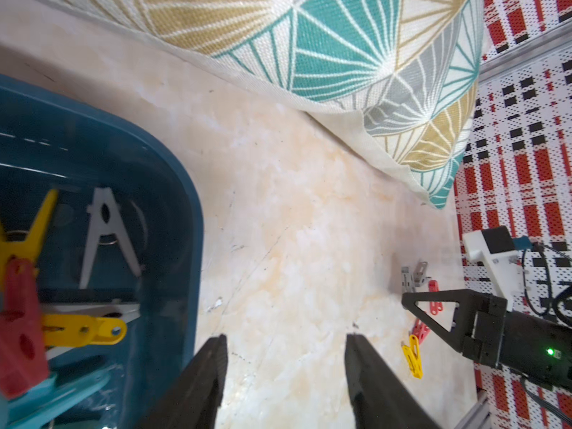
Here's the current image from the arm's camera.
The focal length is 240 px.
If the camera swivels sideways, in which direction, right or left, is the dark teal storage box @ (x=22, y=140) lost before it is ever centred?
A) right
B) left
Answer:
A
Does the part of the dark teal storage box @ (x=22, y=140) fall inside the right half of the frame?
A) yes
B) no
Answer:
B
